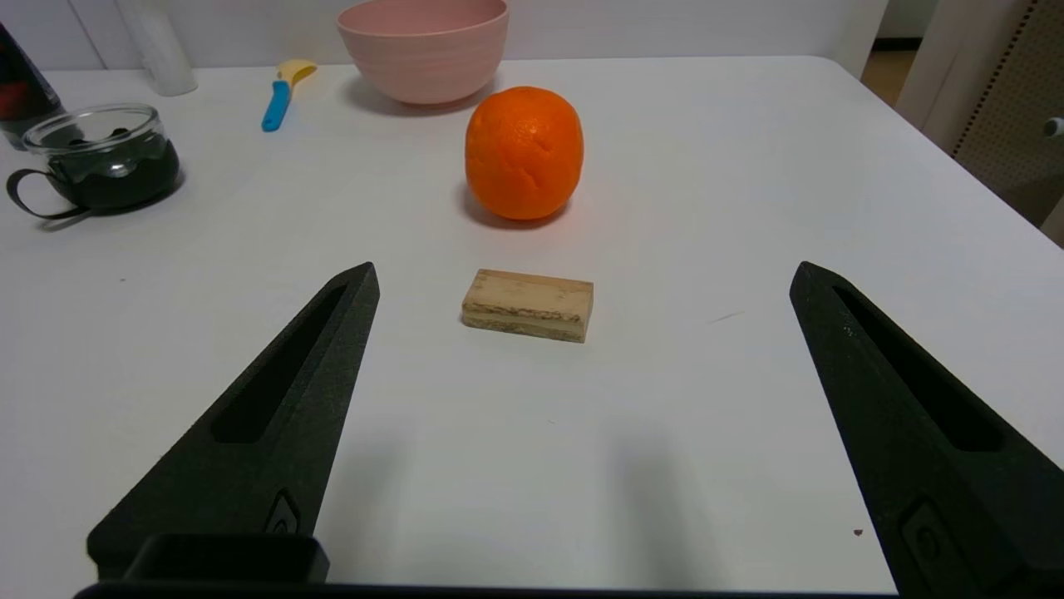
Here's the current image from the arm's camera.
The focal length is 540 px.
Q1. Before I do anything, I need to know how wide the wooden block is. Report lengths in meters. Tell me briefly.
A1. Edge to edge, the wooden block spans 0.032 m.

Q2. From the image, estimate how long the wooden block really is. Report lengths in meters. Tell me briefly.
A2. At its longest, the wooden block measures roughly 0.063 m.

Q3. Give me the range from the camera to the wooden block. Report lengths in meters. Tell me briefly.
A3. The wooden block is at a depth of 0.268 m.

